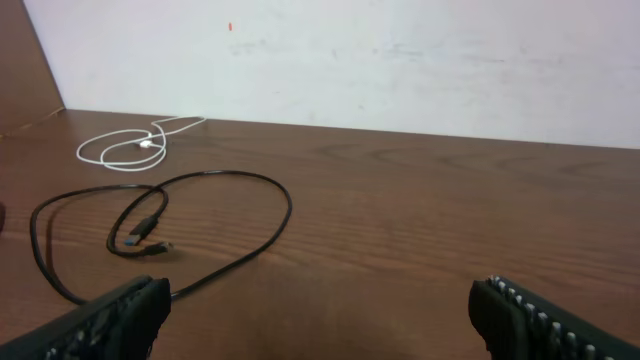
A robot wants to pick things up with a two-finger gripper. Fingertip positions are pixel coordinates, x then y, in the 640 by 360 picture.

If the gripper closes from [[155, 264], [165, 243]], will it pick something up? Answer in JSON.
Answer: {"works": true}

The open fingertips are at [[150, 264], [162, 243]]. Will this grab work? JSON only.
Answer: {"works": true}

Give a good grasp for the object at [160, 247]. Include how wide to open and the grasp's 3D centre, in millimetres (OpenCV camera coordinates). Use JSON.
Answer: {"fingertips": [[142, 267], [159, 240]], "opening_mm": 38, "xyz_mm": [-169, 72, 319]}

